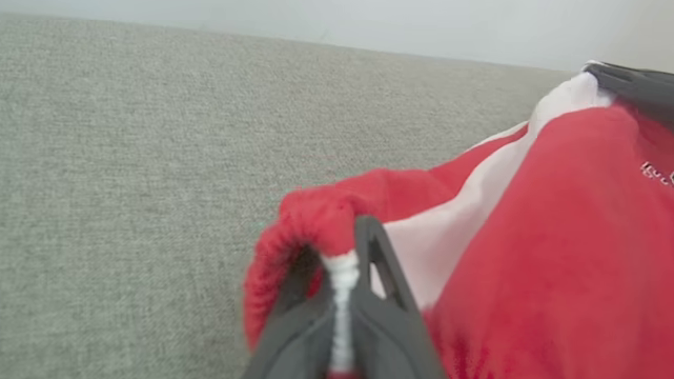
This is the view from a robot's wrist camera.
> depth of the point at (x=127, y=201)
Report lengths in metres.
around 0.151 metres
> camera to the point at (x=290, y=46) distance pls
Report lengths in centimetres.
around 29.9 centimetres
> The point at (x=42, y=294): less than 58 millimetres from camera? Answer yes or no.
no
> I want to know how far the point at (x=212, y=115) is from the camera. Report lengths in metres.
around 0.204 metres
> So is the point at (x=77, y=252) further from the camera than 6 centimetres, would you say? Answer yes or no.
yes
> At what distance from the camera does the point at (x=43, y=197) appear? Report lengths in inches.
around 5.7 inches
